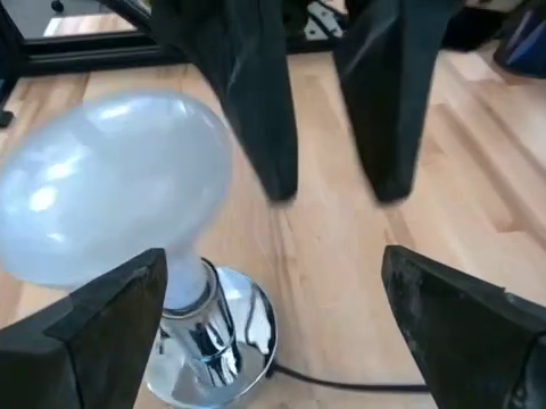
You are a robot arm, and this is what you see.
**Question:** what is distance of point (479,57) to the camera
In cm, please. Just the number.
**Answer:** 51.0

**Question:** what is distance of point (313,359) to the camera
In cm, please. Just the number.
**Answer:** 25.4

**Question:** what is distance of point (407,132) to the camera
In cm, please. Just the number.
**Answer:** 9.9

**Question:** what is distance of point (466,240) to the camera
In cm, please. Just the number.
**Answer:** 32.1

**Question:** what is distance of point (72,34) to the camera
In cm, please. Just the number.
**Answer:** 50.6

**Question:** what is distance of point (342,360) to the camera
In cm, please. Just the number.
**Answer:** 25.5

